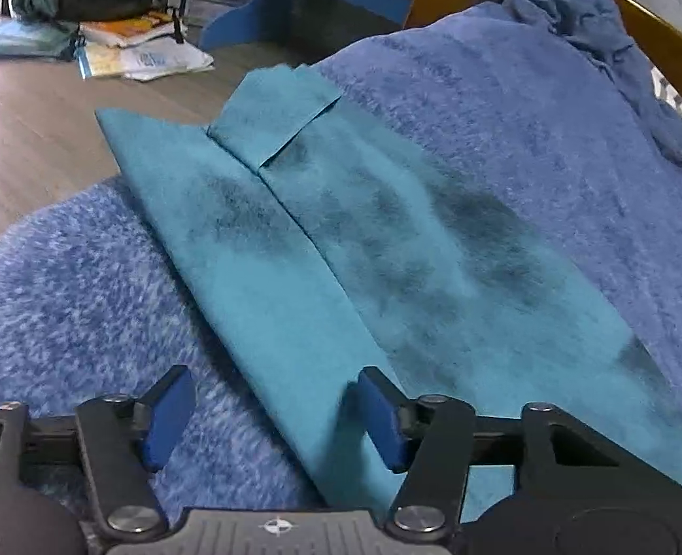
point (620, 192) vs point (169, 257) depth delta: 41.2 centimeters.
point (667, 349)-point (675, 249) closer to camera: Point (667, 349).
farther item, point (125, 243) vs point (300, 36): Point (300, 36).
point (53, 95) distance to camera: 128.0 centimeters.
distance point (667, 349) to point (53, 95): 166.3 centimeters.
